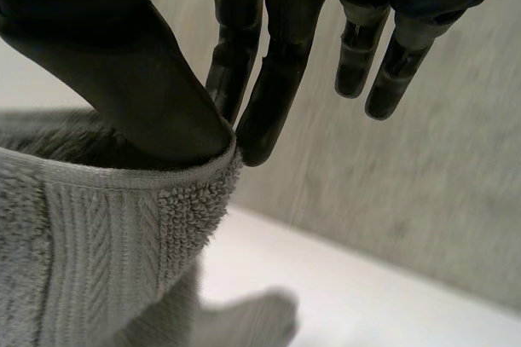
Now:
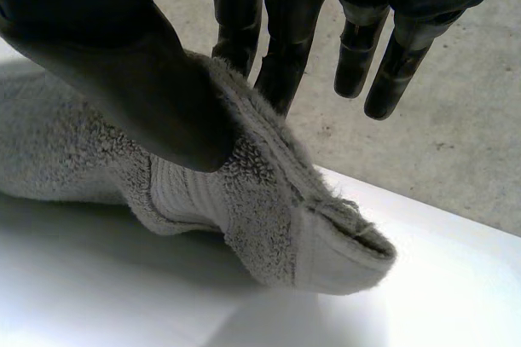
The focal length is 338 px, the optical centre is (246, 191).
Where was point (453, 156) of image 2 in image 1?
out of view
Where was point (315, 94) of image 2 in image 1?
[385, 189]
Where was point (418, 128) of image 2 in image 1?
[516, 231]
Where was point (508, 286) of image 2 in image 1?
out of view
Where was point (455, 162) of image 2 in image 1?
out of view
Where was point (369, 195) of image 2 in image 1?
[465, 315]
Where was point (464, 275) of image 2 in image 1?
out of view
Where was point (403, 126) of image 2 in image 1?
[496, 228]
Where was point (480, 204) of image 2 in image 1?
out of view
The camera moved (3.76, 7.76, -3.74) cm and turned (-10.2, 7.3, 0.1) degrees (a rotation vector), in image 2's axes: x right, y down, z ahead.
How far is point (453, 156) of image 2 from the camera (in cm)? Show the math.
In image 1: out of view, so can't triangulate
Depth by eye ≈ 58.2 cm
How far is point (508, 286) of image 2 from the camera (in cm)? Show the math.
In image 1: out of view, so can't triangulate
Depth by eye ≈ 35.6 cm
